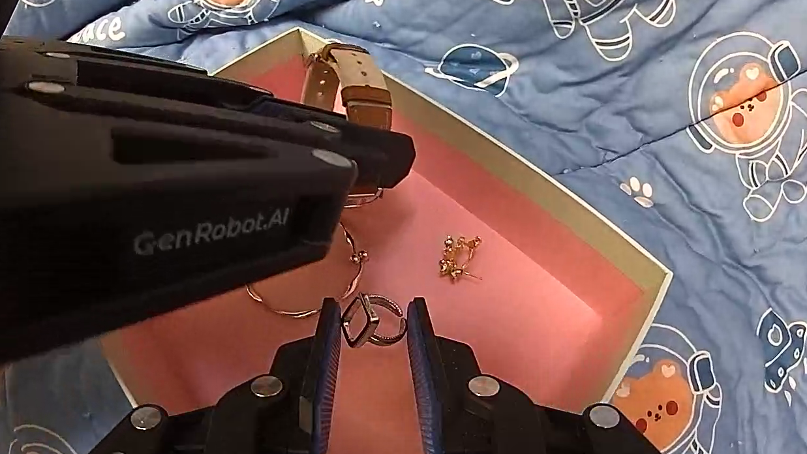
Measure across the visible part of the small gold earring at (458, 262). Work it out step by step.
Physical size ≈ 1.8 cm
Edge pixels: (457, 280), (461, 236)
Size in pixels = √((461 - 457)² + (280 - 236)²) = 44 px
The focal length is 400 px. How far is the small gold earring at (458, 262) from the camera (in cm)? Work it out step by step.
Depth = focal length · physical size / size in pixels = 400 · 1.8 / 44 = 16.4 cm
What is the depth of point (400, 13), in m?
0.229
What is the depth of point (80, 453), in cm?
11.4
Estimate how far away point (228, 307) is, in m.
0.157
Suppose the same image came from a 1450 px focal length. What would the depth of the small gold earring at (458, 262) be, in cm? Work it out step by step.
Depth = focal length · physical size / size in pixels = 1450 · 1.8 / 44 = 59.3 cm
